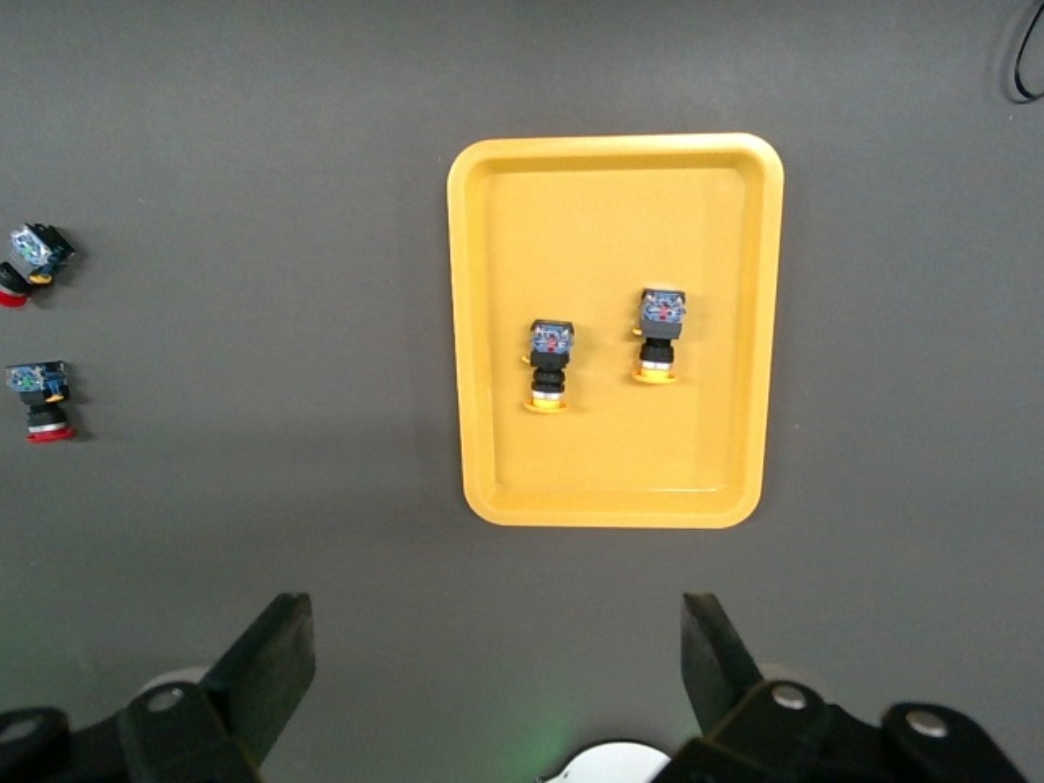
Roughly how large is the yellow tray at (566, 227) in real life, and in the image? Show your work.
Actual span ≈ 33.7 cm
Edges: (615, 137), (615, 526)
Apparent span = 526 - 137 = 389 px
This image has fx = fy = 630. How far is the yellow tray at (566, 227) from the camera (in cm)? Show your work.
Depth = focal length × actual span / apparent span = 630 × 33.7 / 389 = 54.6 cm
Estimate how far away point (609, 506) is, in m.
0.590
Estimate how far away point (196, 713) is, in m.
0.102
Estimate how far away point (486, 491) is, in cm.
59.1
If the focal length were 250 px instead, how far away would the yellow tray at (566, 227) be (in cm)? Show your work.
Depth = focal length × actual span / apparent span = 250 × 33.7 / 389 = 21.7 cm
